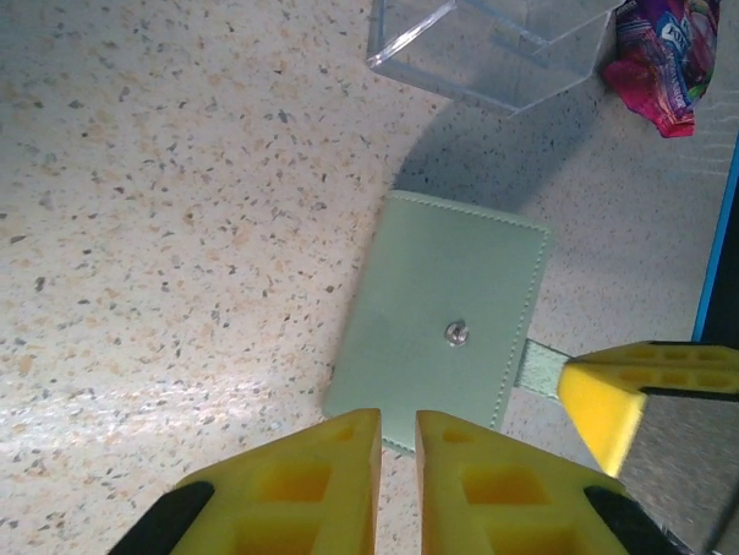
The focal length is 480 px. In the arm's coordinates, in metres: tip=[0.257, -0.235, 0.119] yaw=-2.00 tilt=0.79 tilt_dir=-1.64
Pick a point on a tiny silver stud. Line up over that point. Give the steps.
Tiny silver stud: pixel (456, 332)
Where the gripper would land: (193, 308)
Offset right in the image ≈ 0.085 m
Offset up in the image ≈ -0.017 m
Image right, in the arm's axes = (cos(yaw), sin(yaw)) = (cos(-2.00), sin(-2.00)) = (-0.416, -0.909)
Image up, in the arm's axes = (-sin(yaw), cos(yaw)) = (0.909, -0.416)
Move = offset right · image right + offset up · image up = 0.085 · (-0.416, -0.909) + (-0.017) · (0.909, -0.416) = (-0.051, -0.070) m
Goal = tip + move = (0.257, -0.235) + (-0.051, -0.070) = (0.206, -0.305) m
Length of the move = √((-0.051)² + (-0.070)²) = 0.087 m
Lined up before the move (within 0.02 m)? 0.087 ≥ 0.02, so no
